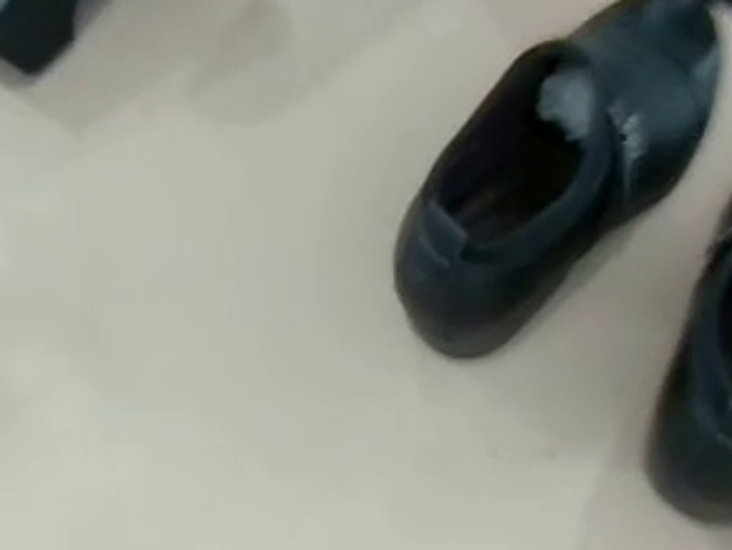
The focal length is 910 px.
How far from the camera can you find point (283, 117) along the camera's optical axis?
534 millimetres

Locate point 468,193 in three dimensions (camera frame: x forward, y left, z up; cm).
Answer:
(41.9, -4.7, 3.8)

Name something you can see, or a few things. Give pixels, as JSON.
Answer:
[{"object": "shoes", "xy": [554, 177]}]

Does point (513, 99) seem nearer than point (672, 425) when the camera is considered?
No

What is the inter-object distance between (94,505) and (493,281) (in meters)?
0.227

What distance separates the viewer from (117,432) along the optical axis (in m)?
0.455

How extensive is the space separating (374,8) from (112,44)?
17.2 centimetres

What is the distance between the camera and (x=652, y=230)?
476 millimetres

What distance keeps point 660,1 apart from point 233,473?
14.26 inches

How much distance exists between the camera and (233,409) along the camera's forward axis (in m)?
0.454

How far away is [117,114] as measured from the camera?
55.1cm

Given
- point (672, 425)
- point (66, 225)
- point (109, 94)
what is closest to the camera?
point (672, 425)

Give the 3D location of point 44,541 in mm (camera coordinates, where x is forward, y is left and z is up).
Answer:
(432, 163, -134)

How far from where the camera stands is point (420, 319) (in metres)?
0.428

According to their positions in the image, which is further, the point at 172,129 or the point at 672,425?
the point at 172,129

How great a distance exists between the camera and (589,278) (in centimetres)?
46.7

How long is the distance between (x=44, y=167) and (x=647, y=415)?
14.75 inches

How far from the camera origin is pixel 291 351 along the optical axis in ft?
1.527
